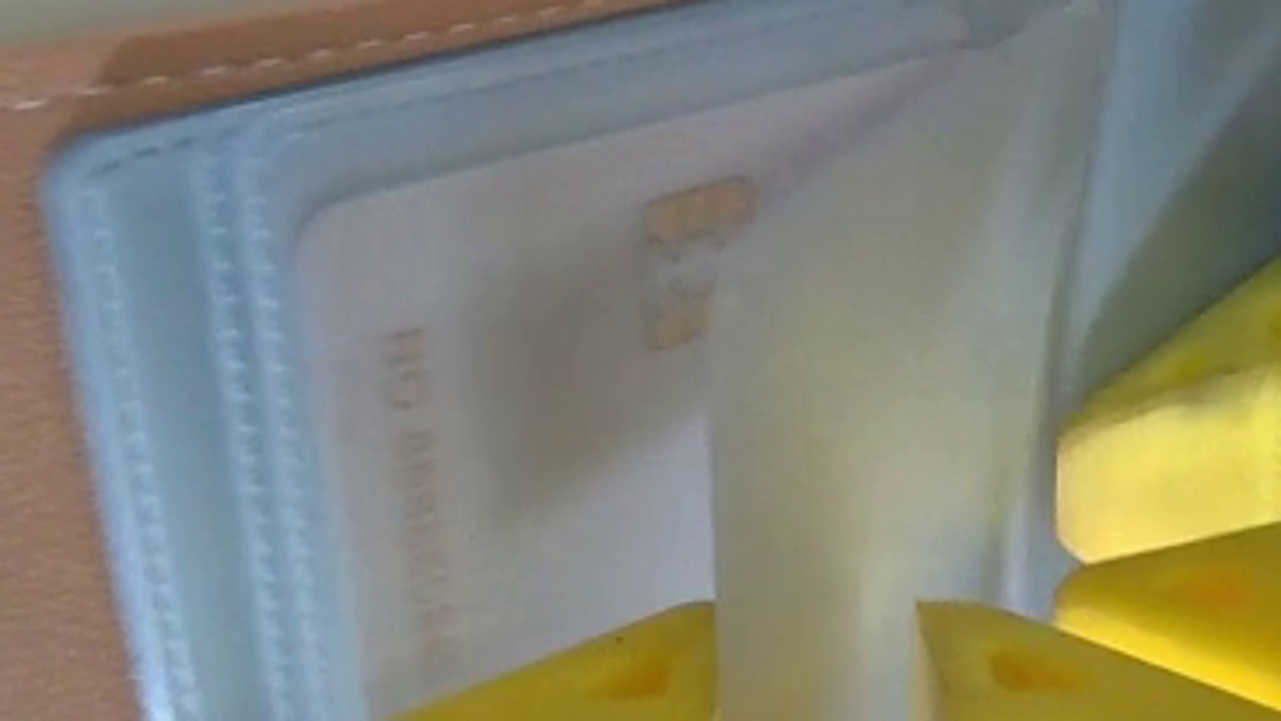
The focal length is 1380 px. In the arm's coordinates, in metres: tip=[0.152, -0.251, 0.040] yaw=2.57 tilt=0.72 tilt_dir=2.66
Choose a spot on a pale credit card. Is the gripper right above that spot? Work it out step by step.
Pale credit card: pixel (526, 372)
Going straight down, the gripper lands at: (682, 551)
Gap right in the picture ~ -0.012 m
Gap up in the picture ~ 0.020 m
Picture right, in the arm's axes = (cos(yaw), sin(yaw)) = (cos(2.57), sin(2.57)) = (-0.841, 0.541)
Picture up, in the arm's axes = (-sin(yaw), cos(yaw)) = (-0.541, -0.841)
Move = gap right * picture right + gap up * picture up = -0.012 * (-0.841, 0.541) + 0.020 * (-0.541, -0.841) = (-0.001, -0.023) m
Target = tip + move = (0.152, -0.251) + (-0.001, -0.023) = (0.151, -0.274) m
Distance to move = sqrt((-0.001)**2 + (-0.023)**2) = 0.023 m
Lined up (within 0.02 m)? 0.023 >= 0.02, so no
